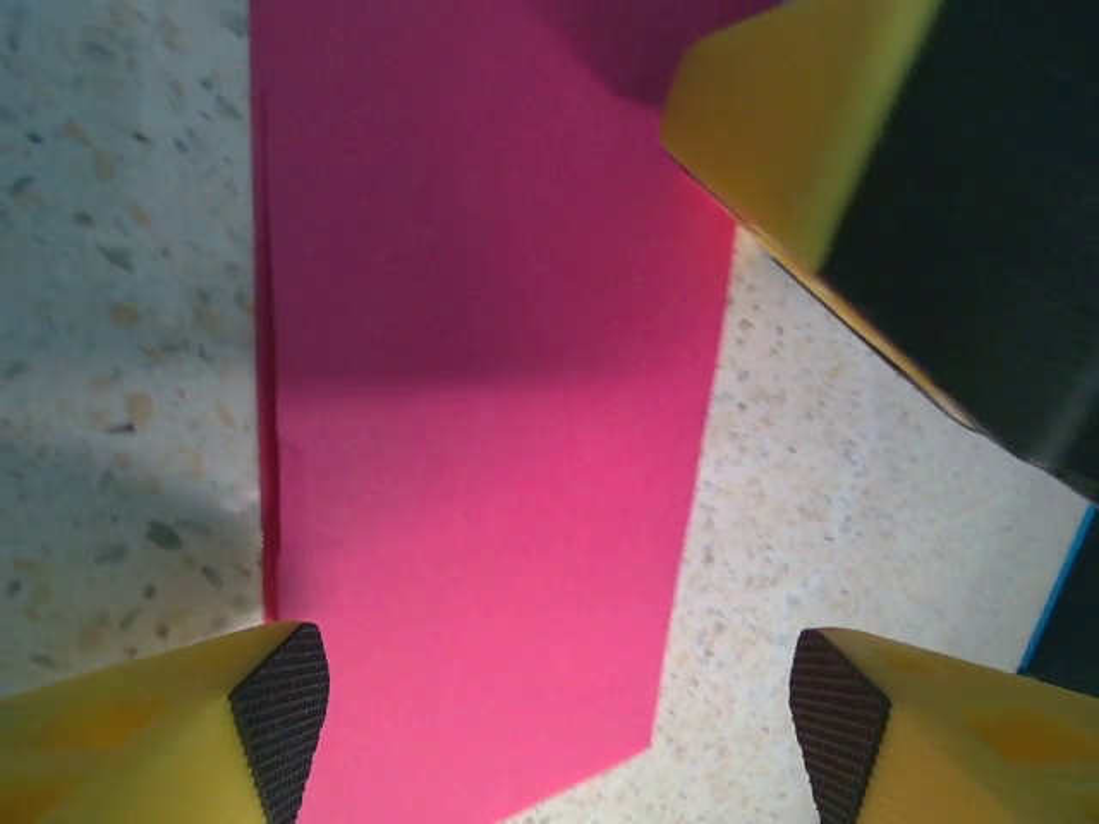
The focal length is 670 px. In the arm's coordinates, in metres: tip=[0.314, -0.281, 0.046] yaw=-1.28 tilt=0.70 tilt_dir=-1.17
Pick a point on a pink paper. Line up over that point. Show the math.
Pink paper: pixel (493, 270)
Where the gripper would land: (435, 549)
Gap right in the image: about 0.013 m
Gap up in the image: about 0.047 m
Image right, in the arm's axes = (cos(yaw), sin(yaw)) = (cos(-1.28), sin(-1.28)) = (0.287, -0.958)
Image up, in the arm's axes = (-sin(yaw), cos(yaw)) = (0.958, 0.287)
Move = gap right * image right + gap up * image up = 0.013 * (0.287, -0.958) + 0.047 * (0.958, 0.287) = (0.049, 0.001) m
Target = tip + move = (0.314, -0.281) + (0.049, 0.001) = (0.363, -0.280) m
Distance to move = sqrt(0.049^2 + 0.001^2) = 0.049 m
Lined up to begin with (within 0.02 m)? 0.049 >= 0.02, so no
